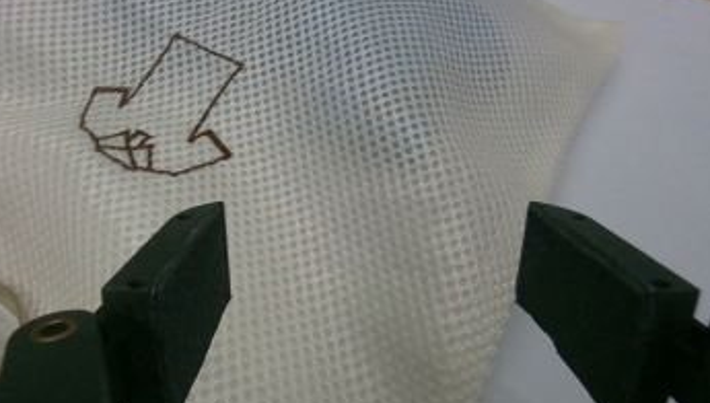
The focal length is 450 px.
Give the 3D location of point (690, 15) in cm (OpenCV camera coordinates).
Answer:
(22.5, -12.5, 30.8)

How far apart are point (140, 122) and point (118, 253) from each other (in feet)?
0.188

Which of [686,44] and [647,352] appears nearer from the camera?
[647,352]

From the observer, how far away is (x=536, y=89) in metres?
0.210

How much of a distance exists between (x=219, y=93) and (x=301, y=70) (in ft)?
0.111

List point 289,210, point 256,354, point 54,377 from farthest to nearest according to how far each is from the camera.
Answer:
1. point 289,210
2. point 256,354
3. point 54,377

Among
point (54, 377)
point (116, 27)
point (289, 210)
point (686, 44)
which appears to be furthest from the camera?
point (686, 44)

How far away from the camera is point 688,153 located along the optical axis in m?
0.225

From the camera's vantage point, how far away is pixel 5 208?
0.155 m

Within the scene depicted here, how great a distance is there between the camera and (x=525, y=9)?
0.244 m

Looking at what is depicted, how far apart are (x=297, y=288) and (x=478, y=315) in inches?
2.36

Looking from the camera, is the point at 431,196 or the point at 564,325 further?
the point at 431,196

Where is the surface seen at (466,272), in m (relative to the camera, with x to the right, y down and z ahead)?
(0.037, 0.024, 0.150)

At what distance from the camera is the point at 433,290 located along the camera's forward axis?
146 millimetres

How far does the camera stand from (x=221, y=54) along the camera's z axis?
0.180 meters

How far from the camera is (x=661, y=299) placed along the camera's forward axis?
0.068m

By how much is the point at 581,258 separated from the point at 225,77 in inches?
5.73

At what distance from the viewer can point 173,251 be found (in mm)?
76

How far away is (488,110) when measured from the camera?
0.192 m

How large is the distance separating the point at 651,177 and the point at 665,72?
0.093m

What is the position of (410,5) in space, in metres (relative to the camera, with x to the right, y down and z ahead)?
(0.024, -0.086, 0.196)

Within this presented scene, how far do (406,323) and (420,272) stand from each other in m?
0.017
